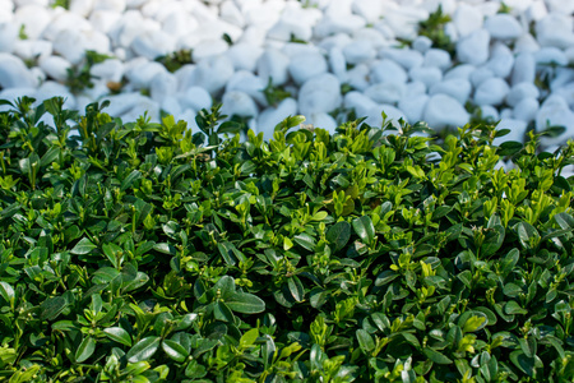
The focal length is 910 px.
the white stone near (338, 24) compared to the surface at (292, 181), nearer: surface at (292, 181)
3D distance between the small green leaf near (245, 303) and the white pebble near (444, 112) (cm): 46
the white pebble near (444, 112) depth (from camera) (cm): 100
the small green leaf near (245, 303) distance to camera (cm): 62
